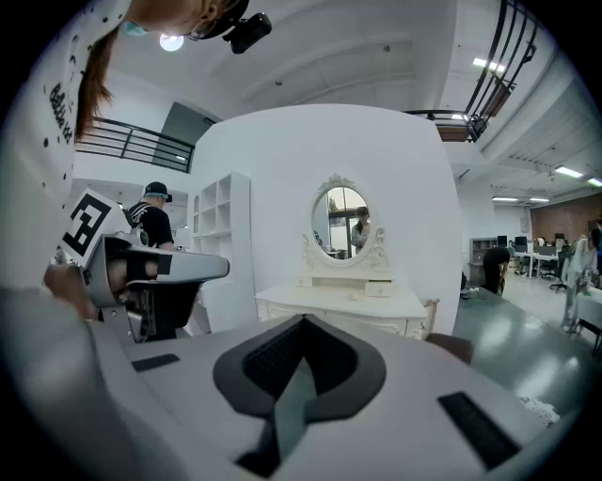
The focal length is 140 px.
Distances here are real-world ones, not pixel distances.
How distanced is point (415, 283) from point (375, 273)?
0.290 meters

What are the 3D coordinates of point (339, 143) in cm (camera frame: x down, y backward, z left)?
(-84.6, -103.2, -29.8)

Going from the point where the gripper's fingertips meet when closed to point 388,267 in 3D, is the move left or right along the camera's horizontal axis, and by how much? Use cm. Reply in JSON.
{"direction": "right", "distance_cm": 58.2}

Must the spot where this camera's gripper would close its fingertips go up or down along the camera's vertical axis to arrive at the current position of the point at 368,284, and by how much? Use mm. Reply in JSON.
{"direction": "down", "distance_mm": 180}

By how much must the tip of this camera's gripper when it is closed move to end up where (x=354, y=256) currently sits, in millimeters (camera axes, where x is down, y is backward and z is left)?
(36, -883, -371)

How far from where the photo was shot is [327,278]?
101.3 cm

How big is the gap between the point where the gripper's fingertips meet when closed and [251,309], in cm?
163.6

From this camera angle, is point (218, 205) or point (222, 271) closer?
point (222, 271)

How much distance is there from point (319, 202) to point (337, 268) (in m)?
0.546

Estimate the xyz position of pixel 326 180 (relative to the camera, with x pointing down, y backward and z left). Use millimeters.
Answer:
(-508, -1083, -188)

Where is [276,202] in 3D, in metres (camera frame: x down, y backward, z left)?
(-0.405, -1.348, 0.269)

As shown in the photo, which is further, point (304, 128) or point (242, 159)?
point (242, 159)

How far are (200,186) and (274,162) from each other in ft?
6.087

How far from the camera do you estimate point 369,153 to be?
0.927 meters

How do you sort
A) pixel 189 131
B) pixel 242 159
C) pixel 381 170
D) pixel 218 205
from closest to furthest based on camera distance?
pixel 381 170
pixel 218 205
pixel 242 159
pixel 189 131

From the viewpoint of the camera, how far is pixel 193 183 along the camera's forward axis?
243.8 centimetres

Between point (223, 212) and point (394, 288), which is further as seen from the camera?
point (223, 212)

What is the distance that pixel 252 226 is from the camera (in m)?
1.520

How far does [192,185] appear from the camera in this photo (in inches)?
96.91

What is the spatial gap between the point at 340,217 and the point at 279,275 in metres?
0.784

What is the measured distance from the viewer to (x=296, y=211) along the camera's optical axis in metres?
1.238

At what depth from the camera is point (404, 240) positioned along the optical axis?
2.773 ft

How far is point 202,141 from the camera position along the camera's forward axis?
7.795ft

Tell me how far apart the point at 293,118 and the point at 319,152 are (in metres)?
0.628

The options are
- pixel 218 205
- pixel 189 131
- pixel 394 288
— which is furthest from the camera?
pixel 189 131

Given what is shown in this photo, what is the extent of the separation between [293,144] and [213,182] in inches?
42.23

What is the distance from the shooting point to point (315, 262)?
3.703 feet
